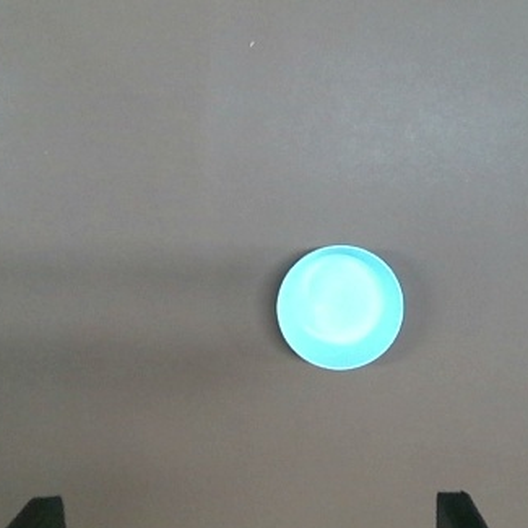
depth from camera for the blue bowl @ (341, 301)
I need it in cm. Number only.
63.2
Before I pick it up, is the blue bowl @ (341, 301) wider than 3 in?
Yes
